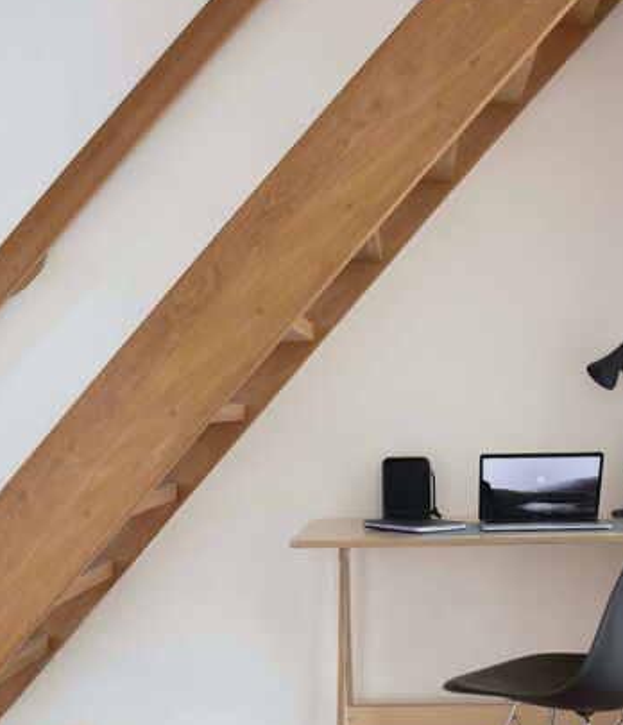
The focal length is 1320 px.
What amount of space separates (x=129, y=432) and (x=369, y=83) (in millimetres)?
902

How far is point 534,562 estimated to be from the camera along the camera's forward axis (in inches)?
153

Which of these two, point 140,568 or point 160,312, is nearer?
point 160,312

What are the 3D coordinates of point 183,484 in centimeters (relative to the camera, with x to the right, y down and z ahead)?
(-38, 36, 386)

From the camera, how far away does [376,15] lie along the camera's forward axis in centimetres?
397

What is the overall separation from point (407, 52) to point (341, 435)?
1.40 m

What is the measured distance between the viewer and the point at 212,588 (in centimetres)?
395

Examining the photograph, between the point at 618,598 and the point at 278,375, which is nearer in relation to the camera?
the point at 618,598

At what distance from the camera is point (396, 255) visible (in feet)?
12.8

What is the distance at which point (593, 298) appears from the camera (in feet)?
12.8

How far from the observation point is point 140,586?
3.96m

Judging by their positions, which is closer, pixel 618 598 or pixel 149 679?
pixel 618 598

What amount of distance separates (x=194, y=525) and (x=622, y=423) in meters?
1.30

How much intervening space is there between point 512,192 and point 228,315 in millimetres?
1421

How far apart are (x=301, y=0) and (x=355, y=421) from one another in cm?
125

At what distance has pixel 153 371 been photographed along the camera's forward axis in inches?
111

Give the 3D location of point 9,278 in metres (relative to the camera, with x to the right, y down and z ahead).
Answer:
(-0.81, -0.22, 3.54)

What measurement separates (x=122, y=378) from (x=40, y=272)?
1275mm

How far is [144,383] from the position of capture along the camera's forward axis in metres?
2.81

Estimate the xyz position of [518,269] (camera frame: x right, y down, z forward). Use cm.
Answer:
(61, -27, 392)

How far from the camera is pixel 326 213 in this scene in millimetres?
2827
